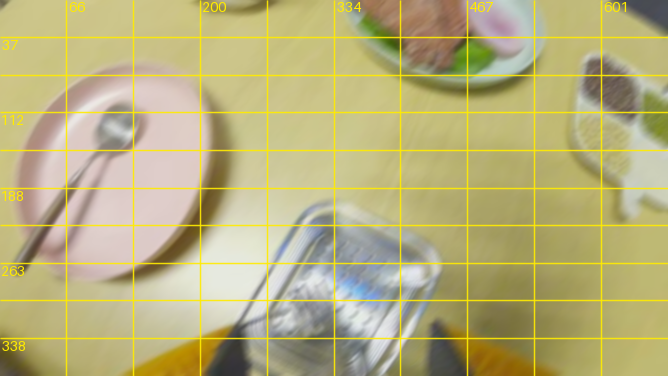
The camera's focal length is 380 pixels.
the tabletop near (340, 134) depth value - 0.313 m
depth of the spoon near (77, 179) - 0.280 m
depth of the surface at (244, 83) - 0.331 m
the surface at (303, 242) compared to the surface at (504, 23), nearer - the surface at (303, 242)
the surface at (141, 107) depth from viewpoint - 0.315 m
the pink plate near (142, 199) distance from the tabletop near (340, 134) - 0.178 m
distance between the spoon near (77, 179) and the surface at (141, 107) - 0.096 m
